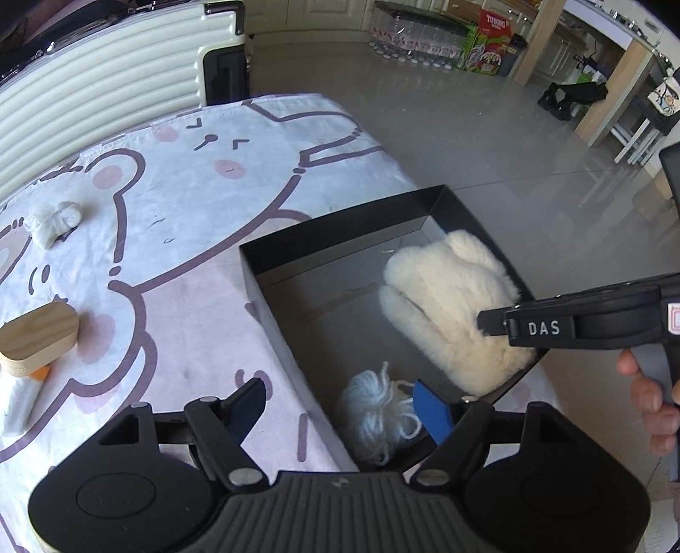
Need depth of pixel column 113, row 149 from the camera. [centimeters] 31.8
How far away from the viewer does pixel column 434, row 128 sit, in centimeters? 75.6
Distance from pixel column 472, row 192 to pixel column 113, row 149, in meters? 0.711
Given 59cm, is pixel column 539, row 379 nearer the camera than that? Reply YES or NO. YES
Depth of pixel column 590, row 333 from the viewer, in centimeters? 9.5
